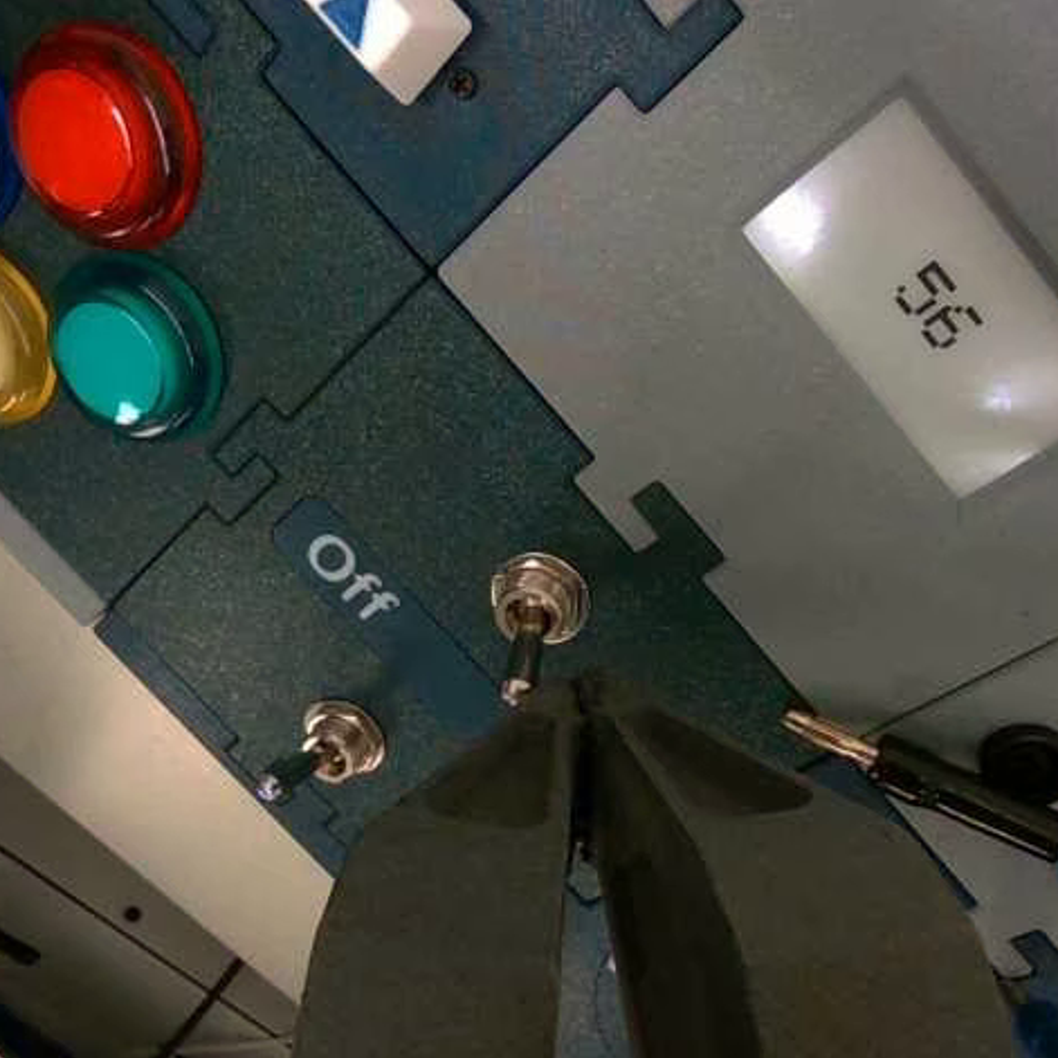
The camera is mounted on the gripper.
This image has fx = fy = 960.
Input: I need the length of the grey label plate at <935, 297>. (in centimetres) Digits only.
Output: 5.2
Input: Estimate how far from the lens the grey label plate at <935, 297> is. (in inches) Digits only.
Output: 5.2
